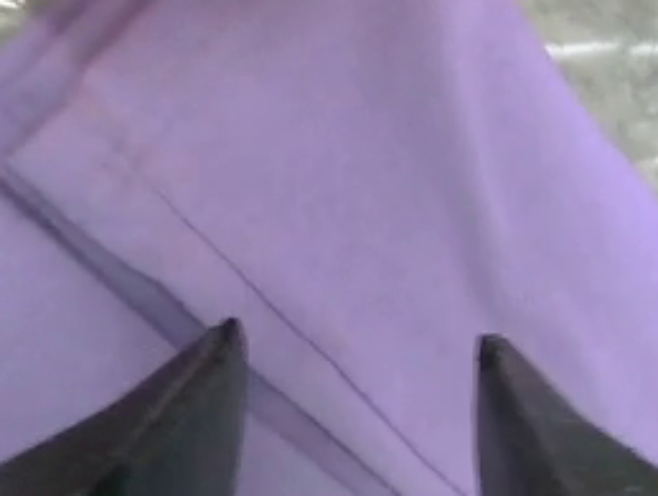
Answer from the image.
Operator: Give me the range from the camera to the point at (171, 220). (in inches) Return JSON.
Robot: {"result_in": 8.8}
Operator: How far into the scene is the point at (247, 75), counting from the camera? (in inches) Return JSON.
Robot: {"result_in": 8.7}
Operator: Work out how far the point at (171, 220) is from the point at (102, 311). (in inches) Return JSON.
Robot: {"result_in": 1.0}
Operator: Estimate the distance that separates the point at (247, 75) and the point at (336, 54). (in inches) Return JSON.
Robot: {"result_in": 0.9}
Operator: farther from camera: the point at (102, 311) or the point at (626, 77)? Return JSON.
Robot: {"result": "point at (626, 77)"}
Operator: Estimate the real-world distance between the point at (250, 108) and the point at (57, 105). (in inches) Return JSON.
Robot: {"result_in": 1.6}
